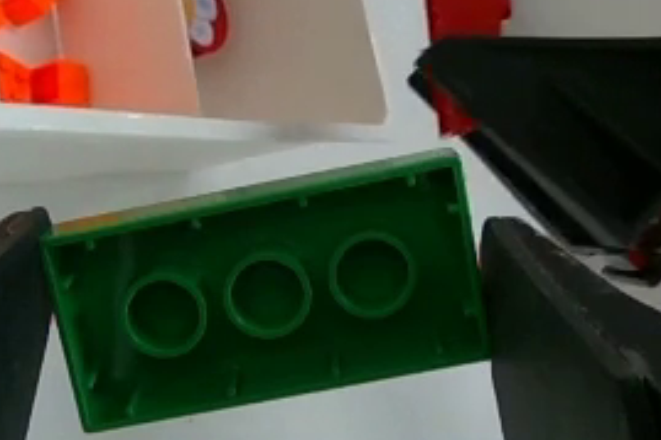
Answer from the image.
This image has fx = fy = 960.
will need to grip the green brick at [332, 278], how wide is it About 3.1cm.
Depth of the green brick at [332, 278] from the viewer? Somewhere near 13.8cm.
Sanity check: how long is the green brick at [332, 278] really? Around 6.1cm long.
